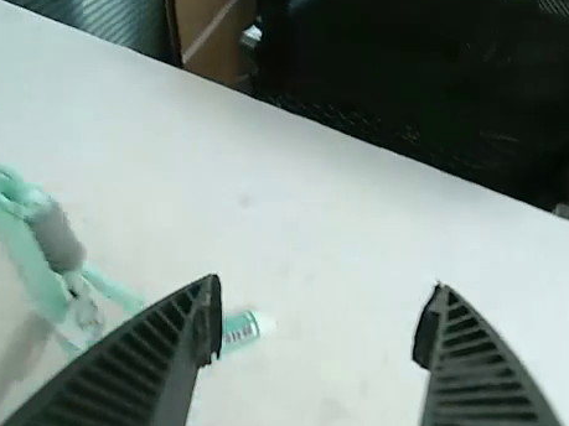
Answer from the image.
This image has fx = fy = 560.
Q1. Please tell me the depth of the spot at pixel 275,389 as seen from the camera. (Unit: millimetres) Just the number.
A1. 371

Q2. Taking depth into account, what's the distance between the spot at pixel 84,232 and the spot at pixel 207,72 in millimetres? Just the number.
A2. 942

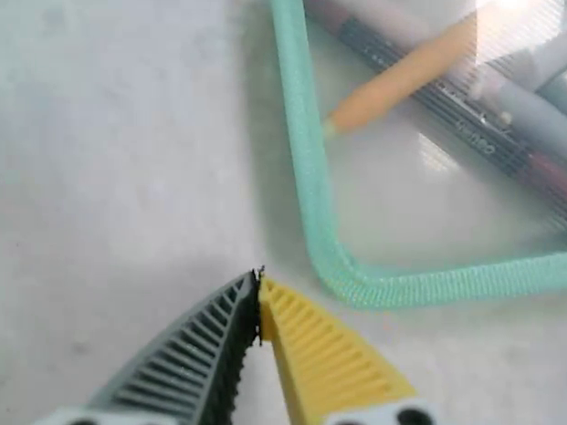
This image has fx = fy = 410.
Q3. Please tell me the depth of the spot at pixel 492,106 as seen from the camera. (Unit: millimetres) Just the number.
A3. 166

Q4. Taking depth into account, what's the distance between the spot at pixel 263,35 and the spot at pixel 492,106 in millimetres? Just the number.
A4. 99

